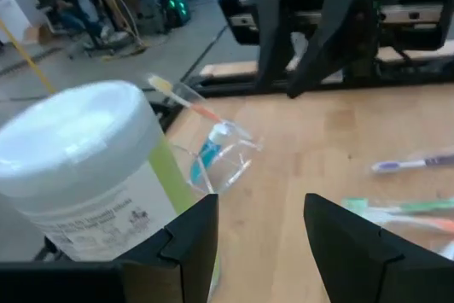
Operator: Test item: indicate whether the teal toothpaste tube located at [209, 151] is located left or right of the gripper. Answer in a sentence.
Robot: To bring the tool in line with the teal toothpaste tube located at [209, 151], nudge it left.
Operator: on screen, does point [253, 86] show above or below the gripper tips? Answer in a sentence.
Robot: In the picture, point [253, 86] is above the gripper tips.
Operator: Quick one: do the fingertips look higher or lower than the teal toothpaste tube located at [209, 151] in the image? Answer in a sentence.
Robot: In the image, the fingertips appear lower than the teal toothpaste tube located at [209, 151].
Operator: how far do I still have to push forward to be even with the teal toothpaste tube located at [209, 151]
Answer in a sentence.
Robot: Measured along the approach axis, the fingertips are short of the teal toothpaste tube located at [209, 151] by 26.4 cm.
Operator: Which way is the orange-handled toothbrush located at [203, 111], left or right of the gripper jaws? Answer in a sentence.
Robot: In this image, the orange-handled toothbrush located at [203, 111] sits on the gripper's left.
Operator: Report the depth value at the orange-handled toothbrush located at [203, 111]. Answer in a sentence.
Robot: Relative to the camera, the orange-handled toothbrush located at [203, 111] sits at a depth of 42.6 cm.
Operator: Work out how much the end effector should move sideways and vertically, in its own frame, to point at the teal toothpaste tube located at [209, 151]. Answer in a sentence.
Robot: Aligning the claw with the teal toothpaste tube located at [209, 151] in gripper coordinates takes 4.5 cm left and 7.1 cm down.
